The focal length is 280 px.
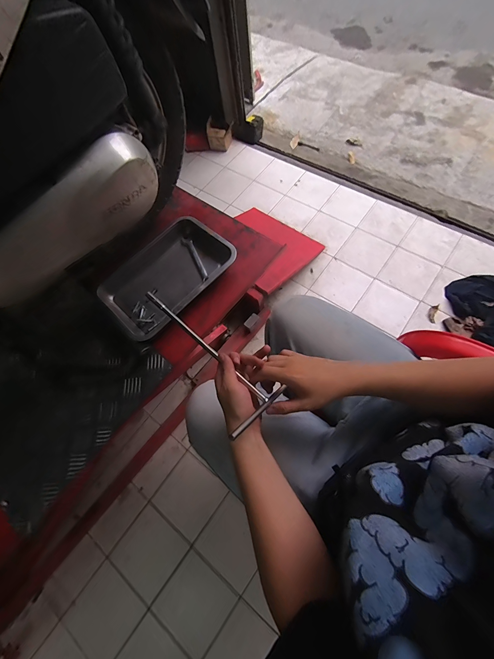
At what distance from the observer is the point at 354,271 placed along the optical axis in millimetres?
1254

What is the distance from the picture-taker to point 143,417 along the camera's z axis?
1.09 meters

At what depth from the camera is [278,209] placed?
144.9cm

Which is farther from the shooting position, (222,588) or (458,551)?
(222,588)

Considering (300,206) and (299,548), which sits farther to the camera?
(300,206)

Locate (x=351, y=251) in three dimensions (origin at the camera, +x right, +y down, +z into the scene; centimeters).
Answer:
(48.0, -35.5, 130.4)

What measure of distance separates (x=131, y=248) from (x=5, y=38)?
1.487 ft

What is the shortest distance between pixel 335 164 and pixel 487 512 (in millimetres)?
1771

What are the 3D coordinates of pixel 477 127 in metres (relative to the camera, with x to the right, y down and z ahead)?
(1.348, -1.182, 1.665)

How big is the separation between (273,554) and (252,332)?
79.5cm

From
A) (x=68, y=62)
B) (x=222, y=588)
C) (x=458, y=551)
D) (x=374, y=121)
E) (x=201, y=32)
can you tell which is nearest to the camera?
(x=458, y=551)

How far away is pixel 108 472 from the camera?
1.02 metres

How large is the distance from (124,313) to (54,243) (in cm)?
26.7

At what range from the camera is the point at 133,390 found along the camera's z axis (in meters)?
0.60

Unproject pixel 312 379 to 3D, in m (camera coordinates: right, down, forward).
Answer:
(0.098, 0.074, 0.424)

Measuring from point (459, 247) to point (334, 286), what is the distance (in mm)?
577

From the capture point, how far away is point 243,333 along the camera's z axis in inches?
44.19

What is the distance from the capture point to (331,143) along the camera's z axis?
171.2 centimetres

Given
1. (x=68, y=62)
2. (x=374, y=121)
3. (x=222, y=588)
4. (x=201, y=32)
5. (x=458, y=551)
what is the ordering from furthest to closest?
(x=374, y=121), (x=222, y=588), (x=201, y=32), (x=68, y=62), (x=458, y=551)

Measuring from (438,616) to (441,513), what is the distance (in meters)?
0.08

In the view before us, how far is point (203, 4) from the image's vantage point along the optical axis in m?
0.51

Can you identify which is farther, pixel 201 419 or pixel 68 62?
pixel 201 419

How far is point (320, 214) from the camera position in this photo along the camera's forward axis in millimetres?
1409
